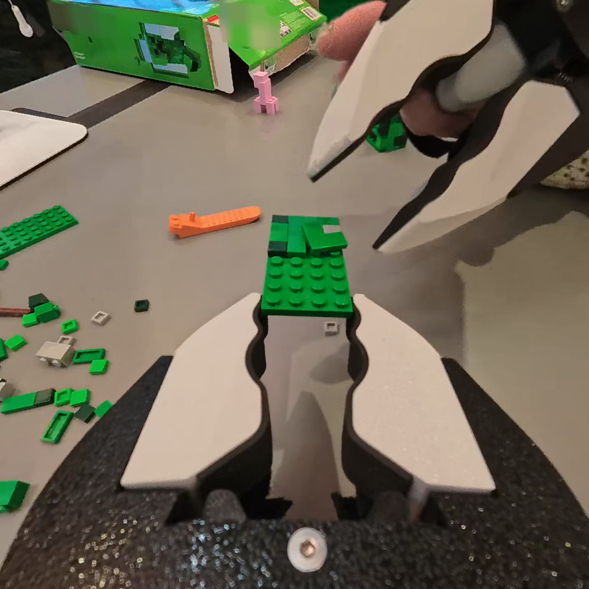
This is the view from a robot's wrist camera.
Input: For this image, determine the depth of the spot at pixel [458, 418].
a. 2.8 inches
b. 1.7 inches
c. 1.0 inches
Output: a
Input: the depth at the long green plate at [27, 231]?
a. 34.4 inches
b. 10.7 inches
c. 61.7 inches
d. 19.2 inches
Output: b
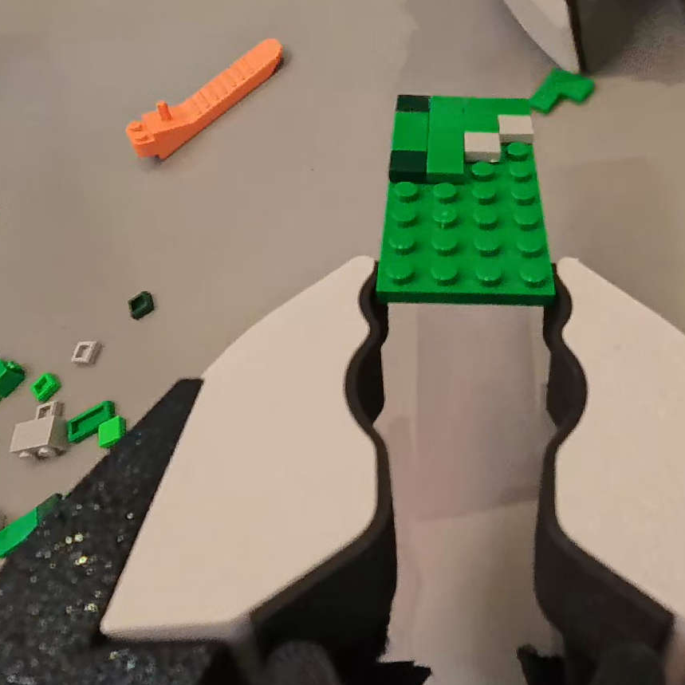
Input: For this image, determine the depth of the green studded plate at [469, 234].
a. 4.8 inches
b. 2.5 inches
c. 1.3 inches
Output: a
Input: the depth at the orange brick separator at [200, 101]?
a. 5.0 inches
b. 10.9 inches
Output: b
